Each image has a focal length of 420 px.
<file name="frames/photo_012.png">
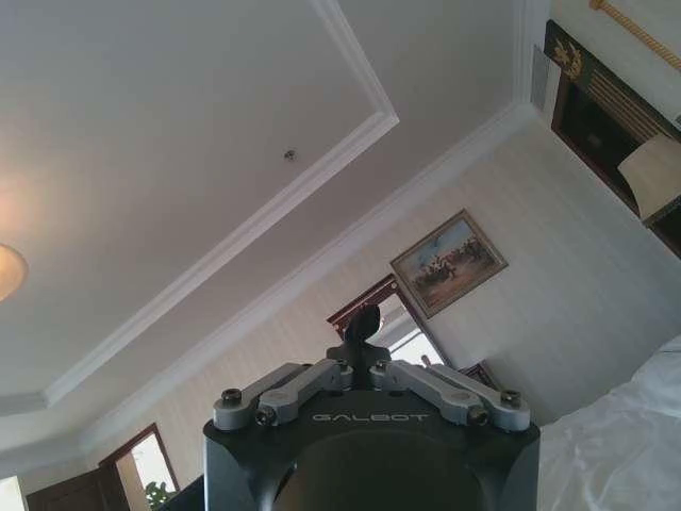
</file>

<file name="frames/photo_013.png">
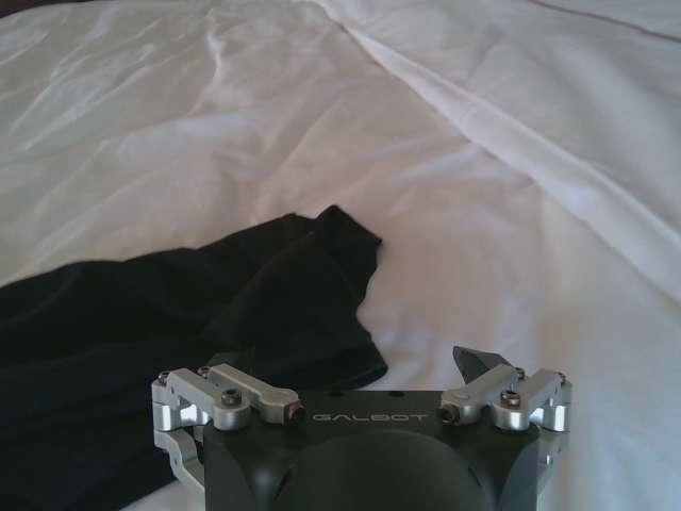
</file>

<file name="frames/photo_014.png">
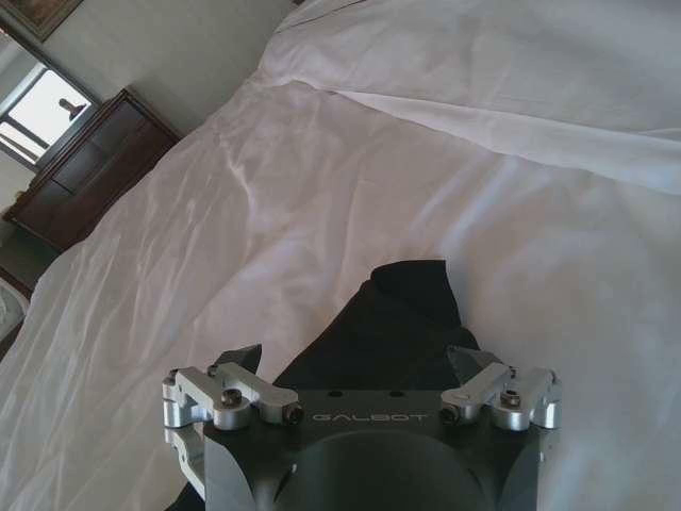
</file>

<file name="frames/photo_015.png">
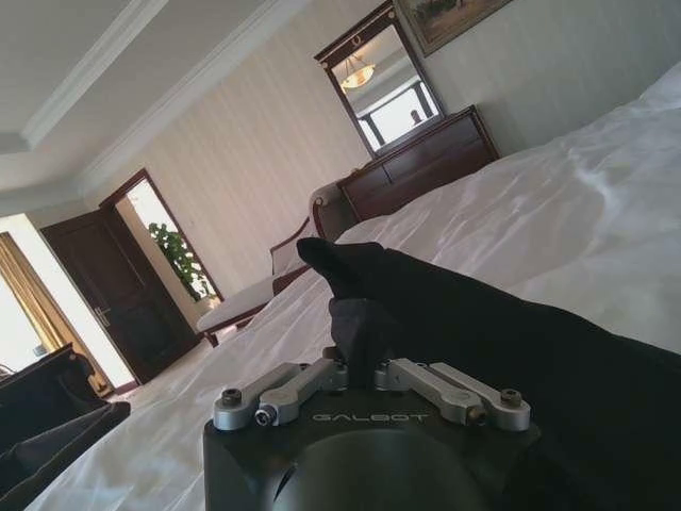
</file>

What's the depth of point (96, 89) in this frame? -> Roughly 3.23 m.
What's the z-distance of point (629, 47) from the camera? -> Roughly 2.71 m.
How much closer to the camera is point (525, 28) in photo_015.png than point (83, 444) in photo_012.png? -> 1.62 m.
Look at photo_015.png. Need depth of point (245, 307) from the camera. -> Roughly 3.63 m.
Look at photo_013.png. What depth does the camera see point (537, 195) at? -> Roughly 0.33 m.
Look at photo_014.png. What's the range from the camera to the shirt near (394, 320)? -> Roughly 0.31 m.
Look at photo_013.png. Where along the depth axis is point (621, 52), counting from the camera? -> Roughly 0.37 m.
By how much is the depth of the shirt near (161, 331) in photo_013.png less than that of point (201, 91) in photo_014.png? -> 2.88 m.
